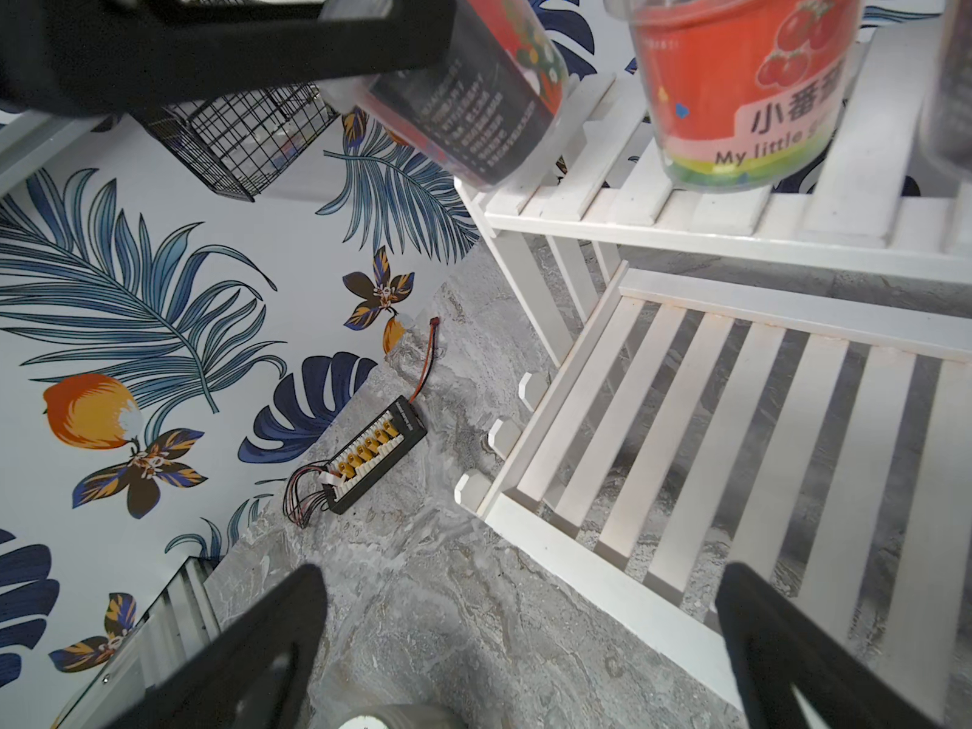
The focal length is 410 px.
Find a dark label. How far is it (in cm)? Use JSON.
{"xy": [466, 107], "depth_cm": 12.9}
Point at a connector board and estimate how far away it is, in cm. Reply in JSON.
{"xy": [372, 455], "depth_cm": 50.2}
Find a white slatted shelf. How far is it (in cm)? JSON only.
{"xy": [751, 442], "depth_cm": 24.5}
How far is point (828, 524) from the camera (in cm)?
20.1
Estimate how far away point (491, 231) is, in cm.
20.5
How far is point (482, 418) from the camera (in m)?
0.487
